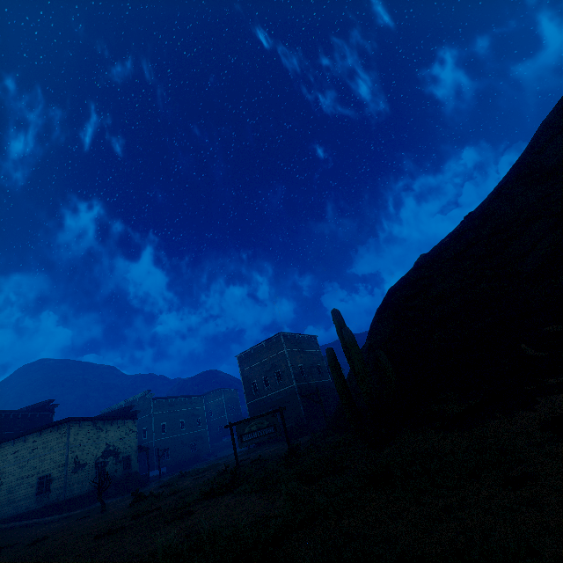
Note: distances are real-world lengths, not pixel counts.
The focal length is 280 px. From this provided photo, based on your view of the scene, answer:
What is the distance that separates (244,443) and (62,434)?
21.9 m

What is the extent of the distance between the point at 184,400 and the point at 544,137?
57.6 m

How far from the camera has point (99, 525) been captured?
32.9ft

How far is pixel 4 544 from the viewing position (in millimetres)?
12578

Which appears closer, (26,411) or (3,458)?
(3,458)

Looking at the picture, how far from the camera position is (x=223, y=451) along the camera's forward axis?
56281 millimetres

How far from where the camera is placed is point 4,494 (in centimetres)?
2453

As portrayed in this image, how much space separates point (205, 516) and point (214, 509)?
0.57 meters

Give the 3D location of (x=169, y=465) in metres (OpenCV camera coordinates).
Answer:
(-17.73, 29.13, 44.50)

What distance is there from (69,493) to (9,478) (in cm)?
610

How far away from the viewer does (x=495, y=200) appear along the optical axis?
12305 mm

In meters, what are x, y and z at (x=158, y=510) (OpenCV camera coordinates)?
(-4.07, 7.59, 9.33)

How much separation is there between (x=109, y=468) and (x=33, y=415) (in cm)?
1428

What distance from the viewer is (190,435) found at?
165 feet

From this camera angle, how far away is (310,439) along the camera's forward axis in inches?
652

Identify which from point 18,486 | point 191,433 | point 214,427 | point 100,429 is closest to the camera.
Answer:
point 18,486

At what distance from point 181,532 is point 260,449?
24.5 meters

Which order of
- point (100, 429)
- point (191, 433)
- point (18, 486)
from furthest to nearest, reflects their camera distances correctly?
point (191, 433) > point (100, 429) > point (18, 486)

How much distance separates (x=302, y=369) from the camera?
33.9 metres

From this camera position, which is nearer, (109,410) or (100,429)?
(100,429)

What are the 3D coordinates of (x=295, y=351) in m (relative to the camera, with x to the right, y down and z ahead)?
(1.67, 8.54, 34.38)

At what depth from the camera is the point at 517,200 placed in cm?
1119

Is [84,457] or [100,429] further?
[100,429]
